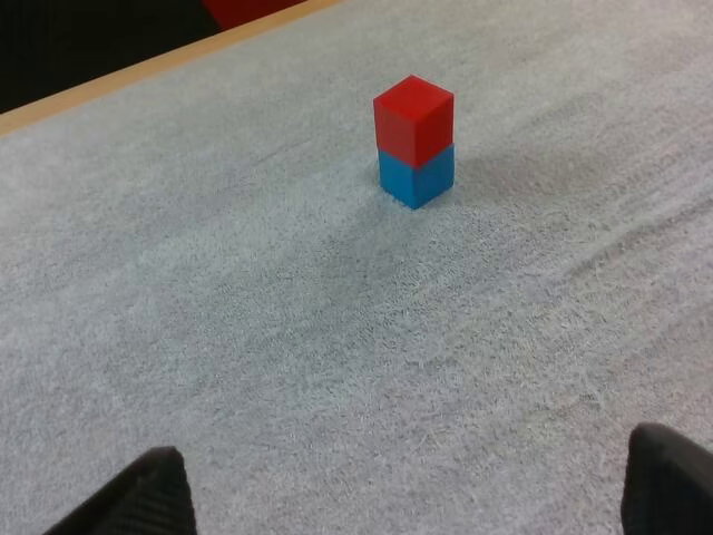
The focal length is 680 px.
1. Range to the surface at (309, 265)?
Close to 46.5 centimetres.
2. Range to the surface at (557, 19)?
Close to 67.0 centimetres.
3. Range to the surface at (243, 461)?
Close to 36.6 centimetres.
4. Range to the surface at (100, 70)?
Close to 98.2 centimetres.
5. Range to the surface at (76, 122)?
Close to 62.6 centimetres.
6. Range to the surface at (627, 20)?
Close to 65.7 centimetres.
